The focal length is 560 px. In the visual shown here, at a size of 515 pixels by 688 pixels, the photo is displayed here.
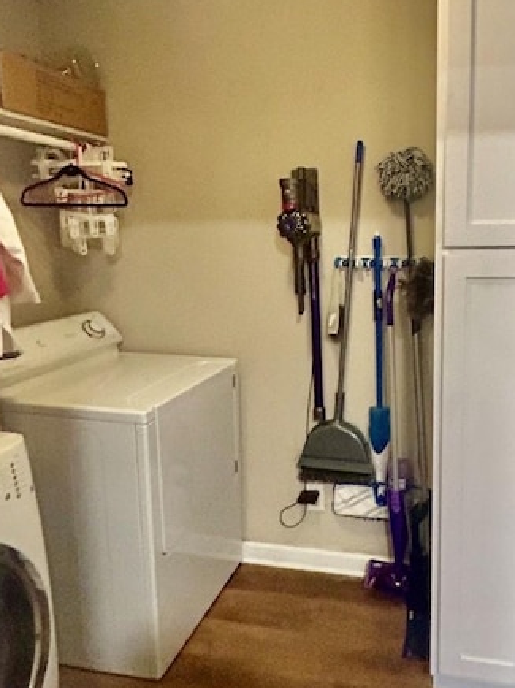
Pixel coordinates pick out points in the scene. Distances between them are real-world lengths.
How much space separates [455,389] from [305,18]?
152cm

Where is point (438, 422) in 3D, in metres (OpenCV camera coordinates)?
(0.54, 0.23, 1.58)

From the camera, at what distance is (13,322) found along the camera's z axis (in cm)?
235

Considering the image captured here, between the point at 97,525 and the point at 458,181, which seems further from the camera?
the point at 97,525

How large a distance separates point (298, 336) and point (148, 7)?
1.46 meters

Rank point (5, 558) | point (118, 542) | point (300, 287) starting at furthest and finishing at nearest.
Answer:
point (300, 287)
point (118, 542)
point (5, 558)

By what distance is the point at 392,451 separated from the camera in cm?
222

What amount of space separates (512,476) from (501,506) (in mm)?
98

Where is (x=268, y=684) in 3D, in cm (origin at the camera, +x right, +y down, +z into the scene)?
(6, 110, 189)

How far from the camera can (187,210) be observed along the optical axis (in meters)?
2.37

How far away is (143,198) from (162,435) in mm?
1089

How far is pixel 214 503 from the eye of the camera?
2242 millimetres

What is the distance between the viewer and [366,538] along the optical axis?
2.36m

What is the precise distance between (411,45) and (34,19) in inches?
61.2

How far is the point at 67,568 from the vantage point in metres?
1.96

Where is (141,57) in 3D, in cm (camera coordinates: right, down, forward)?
(-45, -117, 231)

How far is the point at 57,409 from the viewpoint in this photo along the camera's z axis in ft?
6.05

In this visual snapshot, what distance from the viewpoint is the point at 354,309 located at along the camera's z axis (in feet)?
7.21

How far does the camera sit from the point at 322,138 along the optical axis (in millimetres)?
2119

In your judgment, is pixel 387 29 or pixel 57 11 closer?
pixel 387 29

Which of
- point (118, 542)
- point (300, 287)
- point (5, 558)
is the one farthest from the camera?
point (300, 287)

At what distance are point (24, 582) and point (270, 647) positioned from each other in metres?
0.99

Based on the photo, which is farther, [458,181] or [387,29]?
[387,29]
